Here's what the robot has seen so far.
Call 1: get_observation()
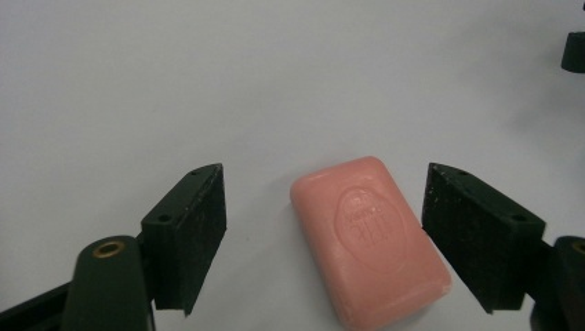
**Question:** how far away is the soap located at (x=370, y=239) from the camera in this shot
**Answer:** 13.6 cm

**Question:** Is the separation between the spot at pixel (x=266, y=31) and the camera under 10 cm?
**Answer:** no

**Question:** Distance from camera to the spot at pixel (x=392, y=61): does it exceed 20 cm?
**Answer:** yes

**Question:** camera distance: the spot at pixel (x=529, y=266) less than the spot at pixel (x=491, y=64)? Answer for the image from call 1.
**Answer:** yes

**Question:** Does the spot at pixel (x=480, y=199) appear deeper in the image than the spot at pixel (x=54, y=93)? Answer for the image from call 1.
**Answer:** no

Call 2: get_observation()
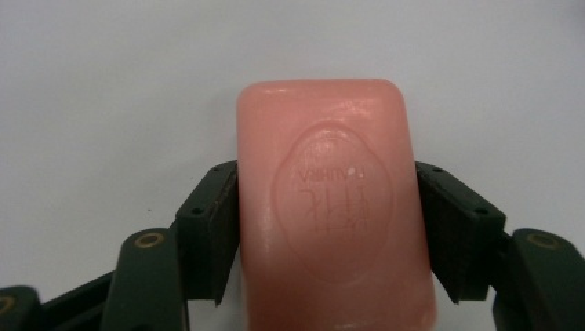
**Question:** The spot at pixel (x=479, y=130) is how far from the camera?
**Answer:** 11.8 cm

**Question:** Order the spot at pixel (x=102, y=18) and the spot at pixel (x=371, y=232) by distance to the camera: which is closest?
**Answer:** the spot at pixel (x=371, y=232)

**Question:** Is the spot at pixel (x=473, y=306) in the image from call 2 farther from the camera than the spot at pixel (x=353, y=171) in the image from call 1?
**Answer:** no

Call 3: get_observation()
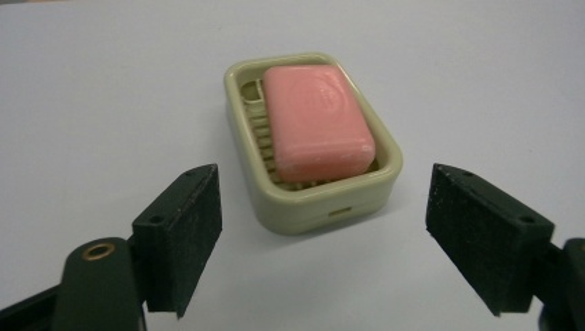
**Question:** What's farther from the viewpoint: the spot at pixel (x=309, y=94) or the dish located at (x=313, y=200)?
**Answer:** the spot at pixel (x=309, y=94)

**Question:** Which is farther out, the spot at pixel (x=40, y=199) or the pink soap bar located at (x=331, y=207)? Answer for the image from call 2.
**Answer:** the spot at pixel (x=40, y=199)

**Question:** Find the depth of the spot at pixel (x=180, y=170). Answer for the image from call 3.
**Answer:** 19.2 cm

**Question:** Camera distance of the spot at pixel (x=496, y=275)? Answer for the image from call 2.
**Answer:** 6.7 cm

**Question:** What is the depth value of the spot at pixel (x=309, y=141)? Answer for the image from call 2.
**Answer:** 8.0 cm

